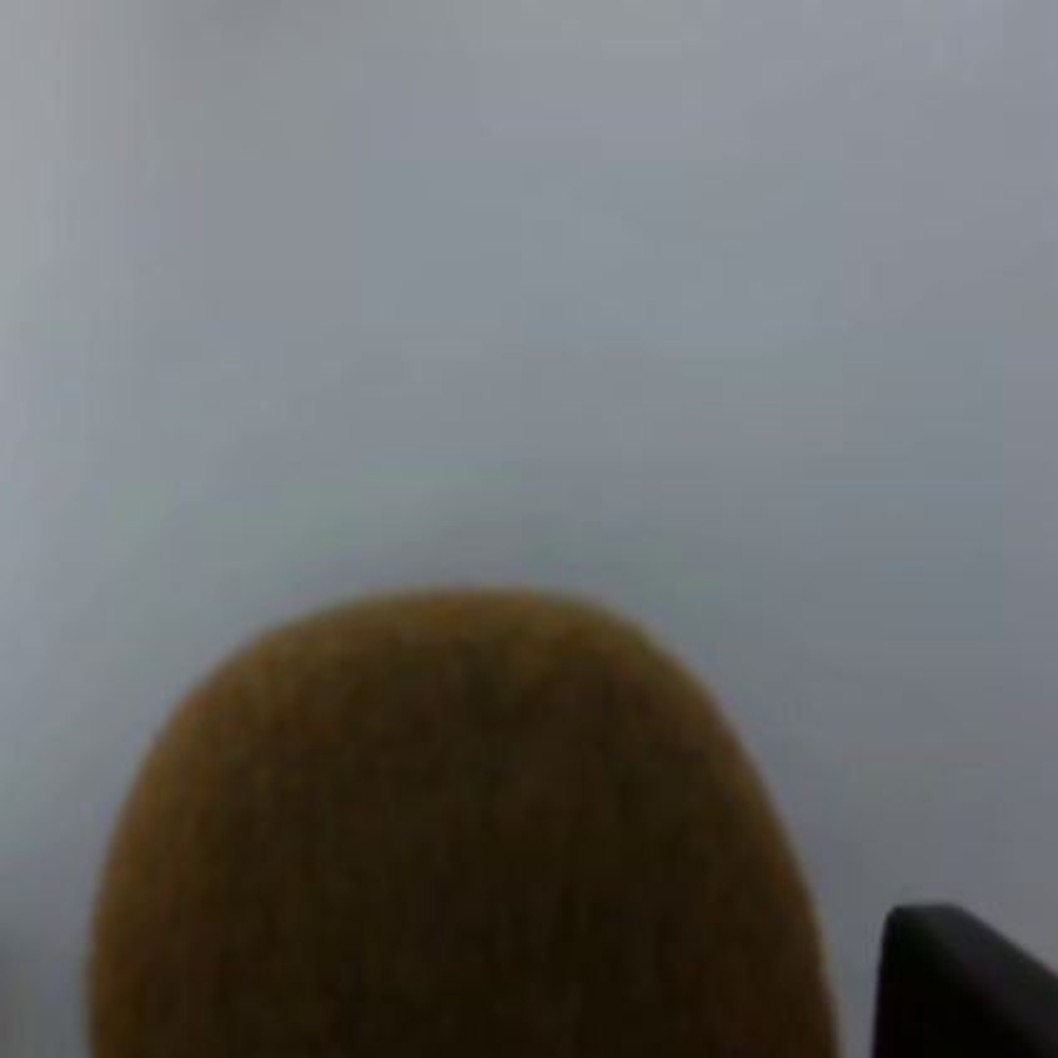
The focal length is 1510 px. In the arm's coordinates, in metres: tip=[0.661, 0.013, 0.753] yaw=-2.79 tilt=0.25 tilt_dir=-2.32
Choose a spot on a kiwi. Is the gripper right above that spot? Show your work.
Kiwi: pixel (437, 856)
Spot straight below the gripper: (418, 999)
Error right in the image ≈ -0.002 m
Error up in the image ≈ 0.019 m
Image right, in the arm's axes = (cos(yaw), sin(yaw)) = (cos(-2.79), sin(-2.79)) = (-0.939, -0.344)
Image up, in the arm's axes = (-sin(yaw), cos(yaw)) = (0.344, -0.939)
Move = error right × image right + error up × image up = -0.002 × (-0.939, -0.344) + 0.019 × (0.344, -0.939) = (0.008, -0.017) m
Goal = tip + move = (0.661, 0.013) + (0.008, -0.017) = (0.669, -0.004) m
Length of the move = √(0.008² + (-0.017)²) = 0.019 m
Lined up (within 0.02 m)? 0.019 < 0.02, so yes
